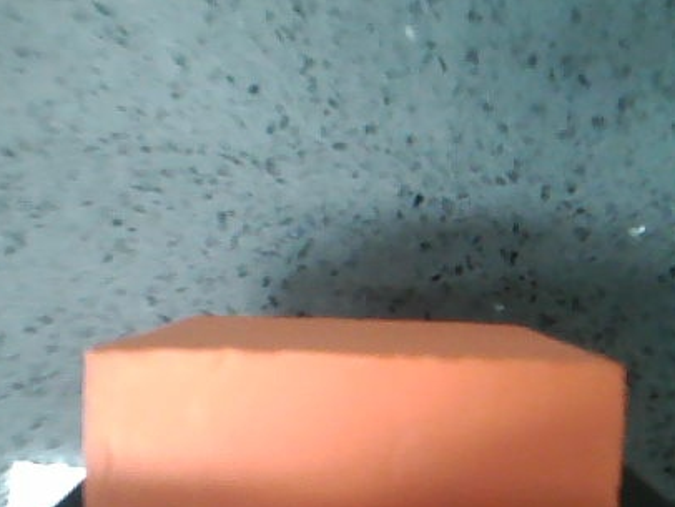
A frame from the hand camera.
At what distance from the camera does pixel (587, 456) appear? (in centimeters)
It's about 8.7 cm away.

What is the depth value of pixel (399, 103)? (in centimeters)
Around 17.3 cm.

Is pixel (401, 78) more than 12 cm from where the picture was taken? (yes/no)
yes

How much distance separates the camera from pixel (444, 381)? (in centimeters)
8.8 cm or so.

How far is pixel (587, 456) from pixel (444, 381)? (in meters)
My estimate is 0.017 m.

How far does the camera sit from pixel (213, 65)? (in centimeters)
It's about 17.8 cm away.

